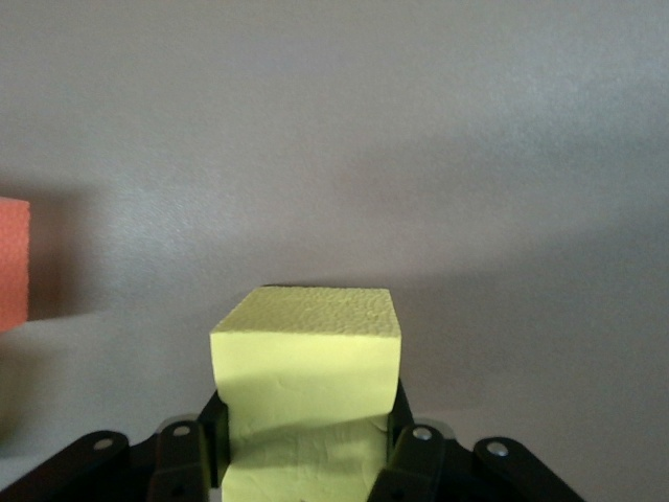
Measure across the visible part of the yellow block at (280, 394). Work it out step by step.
Real span ≈ 5.7 cm
Endpoints: (218, 394), (394, 394)
Span in the image = 394 − 218 = 176 px
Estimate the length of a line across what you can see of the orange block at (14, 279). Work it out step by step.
Real span ≈ 5.9 cm
Endpoints: (14, 200), (14, 326)
Span in the image = 326 − 200 = 126 px
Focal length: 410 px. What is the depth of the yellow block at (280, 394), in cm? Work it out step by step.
Depth = focal length × real span / span in the image = 410 × 5.7 / 176 = 13.3 cm
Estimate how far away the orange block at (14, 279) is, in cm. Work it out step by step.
Depth = focal length × real span / span in the image = 410 × 5.9 / 126 = 19.2 cm
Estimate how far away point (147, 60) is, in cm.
17.2
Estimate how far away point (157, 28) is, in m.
0.170
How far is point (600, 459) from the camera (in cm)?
18.8
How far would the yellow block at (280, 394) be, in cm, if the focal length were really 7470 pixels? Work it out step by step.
Depth = focal length × real span / span in the image = 7470 × 5.7 / 176 = 241.9 cm
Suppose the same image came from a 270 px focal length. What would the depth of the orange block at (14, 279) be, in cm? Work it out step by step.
Depth = focal length × real span / span in the image = 270 × 5.9 / 126 = 12.6 cm
